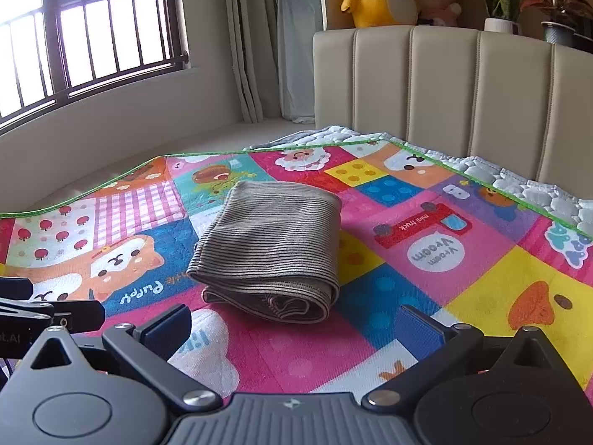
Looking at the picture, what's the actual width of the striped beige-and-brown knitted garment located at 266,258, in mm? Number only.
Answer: 155
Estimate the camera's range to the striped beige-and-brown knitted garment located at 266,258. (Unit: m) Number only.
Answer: 0.342
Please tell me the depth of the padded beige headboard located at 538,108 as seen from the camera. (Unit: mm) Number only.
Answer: 492
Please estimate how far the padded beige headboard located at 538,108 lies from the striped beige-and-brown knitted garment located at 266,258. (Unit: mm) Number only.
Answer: 668
